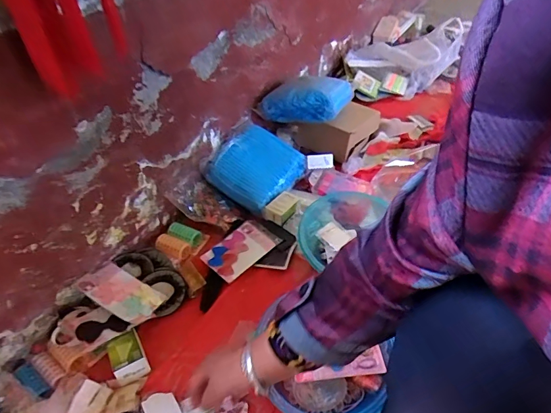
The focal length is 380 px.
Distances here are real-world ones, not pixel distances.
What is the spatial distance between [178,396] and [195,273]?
0.245 m

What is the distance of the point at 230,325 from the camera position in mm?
733

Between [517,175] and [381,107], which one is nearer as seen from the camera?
[517,175]

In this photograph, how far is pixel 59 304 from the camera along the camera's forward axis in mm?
717

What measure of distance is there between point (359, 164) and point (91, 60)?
71.6 cm

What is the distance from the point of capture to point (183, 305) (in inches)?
29.67

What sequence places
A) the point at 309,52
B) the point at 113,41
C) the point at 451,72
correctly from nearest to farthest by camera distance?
the point at 113,41 → the point at 309,52 → the point at 451,72

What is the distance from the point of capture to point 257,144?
1.024 metres

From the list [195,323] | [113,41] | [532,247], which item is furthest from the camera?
[195,323]

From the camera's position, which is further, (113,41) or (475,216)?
(113,41)

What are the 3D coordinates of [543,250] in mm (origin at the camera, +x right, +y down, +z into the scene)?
(112, 18, 159)

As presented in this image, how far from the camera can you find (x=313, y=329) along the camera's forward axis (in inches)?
16.49

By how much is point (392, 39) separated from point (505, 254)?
72.30 inches

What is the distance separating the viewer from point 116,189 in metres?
0.750

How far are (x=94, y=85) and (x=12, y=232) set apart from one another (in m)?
0.267

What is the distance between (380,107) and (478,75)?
1.269 meters

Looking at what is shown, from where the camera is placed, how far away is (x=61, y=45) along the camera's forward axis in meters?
0.518

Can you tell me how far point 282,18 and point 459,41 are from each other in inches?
29.73

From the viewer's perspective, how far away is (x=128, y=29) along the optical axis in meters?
0.697

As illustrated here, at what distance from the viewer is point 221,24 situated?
90.5 centimetres

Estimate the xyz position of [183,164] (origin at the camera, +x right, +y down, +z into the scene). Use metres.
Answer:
(-0.216, -0.098, 0.895)

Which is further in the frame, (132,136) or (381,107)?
(381,107)

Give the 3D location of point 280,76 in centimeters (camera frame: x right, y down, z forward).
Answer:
(1.4, -39.3, 115.5)
